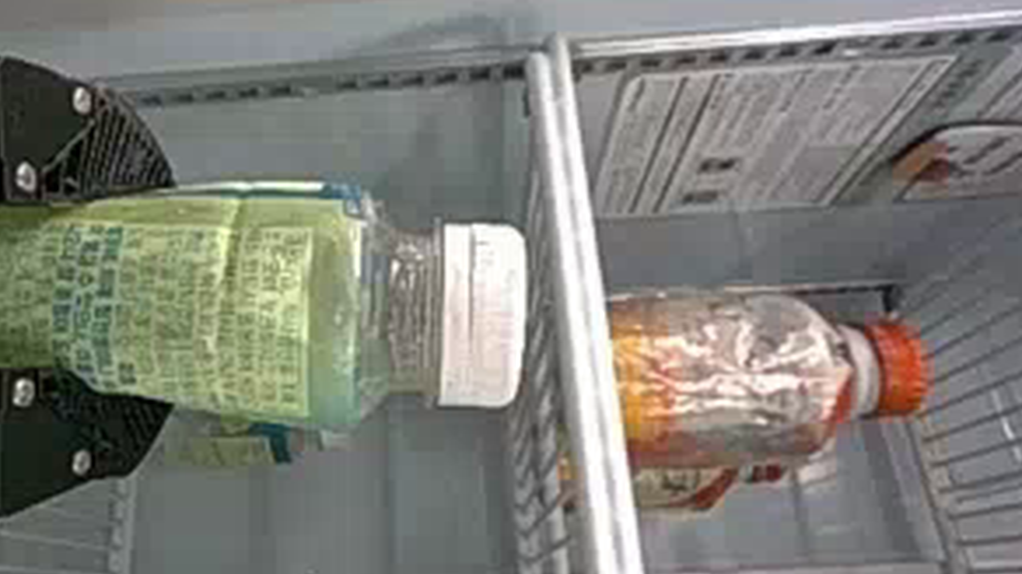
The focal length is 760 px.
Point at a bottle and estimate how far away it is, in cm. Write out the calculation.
Position in the image: (743, 376)
Opposite edges: (768, 295), (768, 460)
Size in the image = 460 - 295 = 165 px
Real size ≈ 6.0 cm
Depth = focal length * real size / size in the image = 760 * 6.0 / 165 = 27.6 cm
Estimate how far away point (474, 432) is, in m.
0.572
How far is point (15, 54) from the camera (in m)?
0.299
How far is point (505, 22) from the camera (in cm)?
29.4
